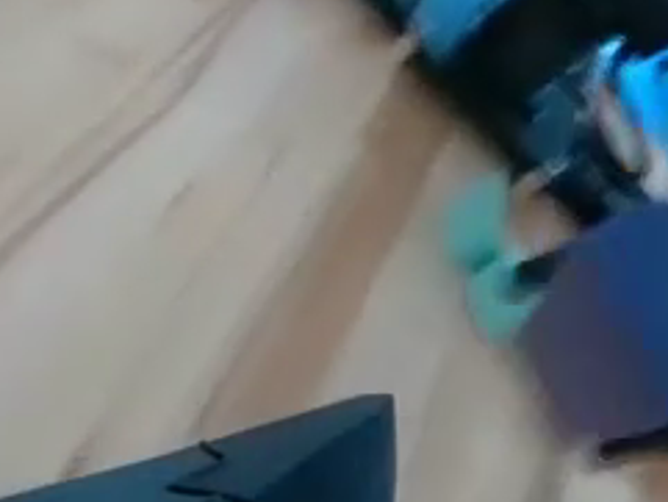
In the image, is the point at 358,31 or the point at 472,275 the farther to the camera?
the point at 358,31

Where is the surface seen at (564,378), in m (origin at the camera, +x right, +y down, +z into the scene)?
(0.040, 0.022, 0.150)

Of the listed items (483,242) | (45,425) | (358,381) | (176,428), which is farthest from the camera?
(483,242)

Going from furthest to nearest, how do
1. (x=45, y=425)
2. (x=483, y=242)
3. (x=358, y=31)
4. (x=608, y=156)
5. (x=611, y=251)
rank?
1. (x=608, y=156)
2. (x=358, y=31)
3. (x=483, y=242)
4. (x=45, y=425)
5. (x=611, y=251)

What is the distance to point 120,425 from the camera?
28.9cm

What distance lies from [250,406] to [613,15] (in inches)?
11.45

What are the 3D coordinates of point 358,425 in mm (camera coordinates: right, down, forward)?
(3, 18, 95)

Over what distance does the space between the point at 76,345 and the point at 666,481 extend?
1.073 feet

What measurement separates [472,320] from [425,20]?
0.17 m

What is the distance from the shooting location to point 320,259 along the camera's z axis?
1.257 ft

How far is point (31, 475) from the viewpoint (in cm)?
26.5

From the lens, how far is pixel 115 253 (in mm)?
321

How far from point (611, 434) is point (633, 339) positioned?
1.7cm

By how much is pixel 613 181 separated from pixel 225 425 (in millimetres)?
329

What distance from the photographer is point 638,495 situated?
0.44m

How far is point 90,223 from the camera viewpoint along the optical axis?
320 millimetres

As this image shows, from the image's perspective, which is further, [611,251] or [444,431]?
[444,431]

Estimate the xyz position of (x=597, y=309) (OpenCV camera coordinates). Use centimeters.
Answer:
(4.4, 1.0, 14.5)

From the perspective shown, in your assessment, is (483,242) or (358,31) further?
(358,31)

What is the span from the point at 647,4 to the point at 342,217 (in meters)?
0.20

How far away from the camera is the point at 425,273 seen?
0.42 meters

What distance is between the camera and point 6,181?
1.012 feet

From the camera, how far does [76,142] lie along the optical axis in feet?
1.10
